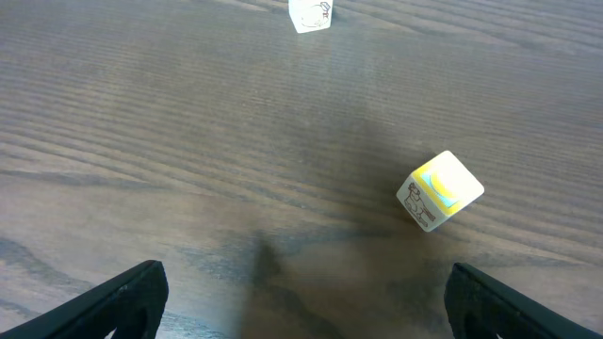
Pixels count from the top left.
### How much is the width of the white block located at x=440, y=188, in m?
0.041 m

